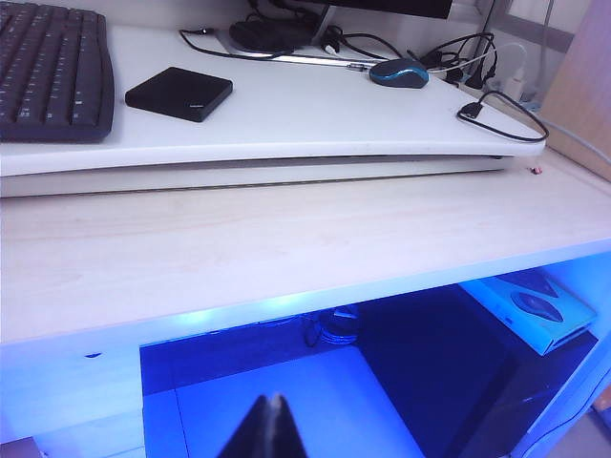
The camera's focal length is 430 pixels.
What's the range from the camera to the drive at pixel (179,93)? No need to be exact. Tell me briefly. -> Looks like 46 cm.
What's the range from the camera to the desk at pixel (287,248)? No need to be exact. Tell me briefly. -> Looks like 40 cm.
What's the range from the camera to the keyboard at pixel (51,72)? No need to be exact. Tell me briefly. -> Looks like 43 cm.
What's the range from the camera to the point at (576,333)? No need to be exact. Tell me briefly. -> Looks like 81 cm.
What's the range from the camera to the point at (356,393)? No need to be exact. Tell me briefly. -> Looks like 115 cm.
